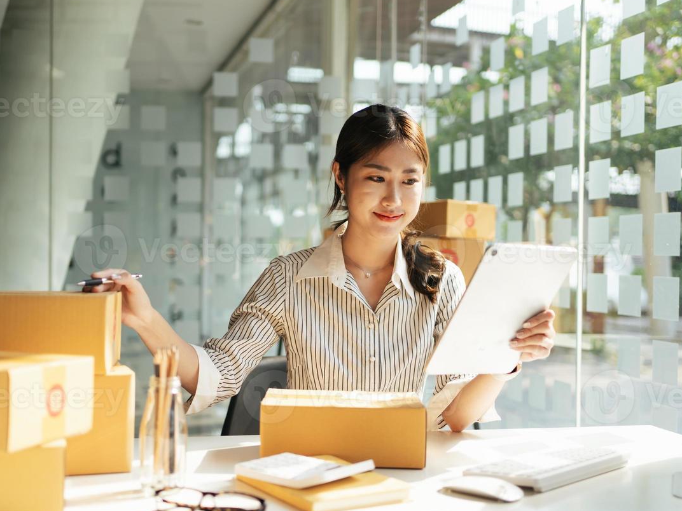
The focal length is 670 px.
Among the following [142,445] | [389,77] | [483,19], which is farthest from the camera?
[389,77]

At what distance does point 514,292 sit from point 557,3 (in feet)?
6.38

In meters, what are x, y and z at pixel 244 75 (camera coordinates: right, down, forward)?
(-0.55, -1.03, 3.85)

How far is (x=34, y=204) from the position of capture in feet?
10.7

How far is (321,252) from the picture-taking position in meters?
1.90

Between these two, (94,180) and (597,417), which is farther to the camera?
(94,180)

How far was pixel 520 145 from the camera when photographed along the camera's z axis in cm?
303

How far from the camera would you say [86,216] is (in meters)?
3.37

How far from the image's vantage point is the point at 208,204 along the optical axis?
3668 millimetres

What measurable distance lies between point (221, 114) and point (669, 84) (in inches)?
91.0

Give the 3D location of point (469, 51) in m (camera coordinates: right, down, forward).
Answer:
(0.64, -1.02, 3.42)

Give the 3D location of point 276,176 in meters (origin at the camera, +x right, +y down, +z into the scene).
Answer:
(-0.38, -0.46, 3.94)

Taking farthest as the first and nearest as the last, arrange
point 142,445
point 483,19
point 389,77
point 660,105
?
point 389,77, point 483,19, point 660,105, point 142,445

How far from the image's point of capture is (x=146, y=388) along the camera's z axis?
11.5 feet

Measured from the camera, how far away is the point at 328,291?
73.2 inches

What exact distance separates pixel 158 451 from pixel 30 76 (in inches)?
110

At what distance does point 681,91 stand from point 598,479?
4.65 feet

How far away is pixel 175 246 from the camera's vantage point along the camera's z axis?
3582 millimetres

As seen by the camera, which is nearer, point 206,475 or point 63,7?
point 206,475

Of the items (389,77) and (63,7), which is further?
(389,77)

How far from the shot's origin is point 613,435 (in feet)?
5.36

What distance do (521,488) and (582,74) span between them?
1.96 metres

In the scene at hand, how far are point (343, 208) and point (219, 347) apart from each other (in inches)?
22.9
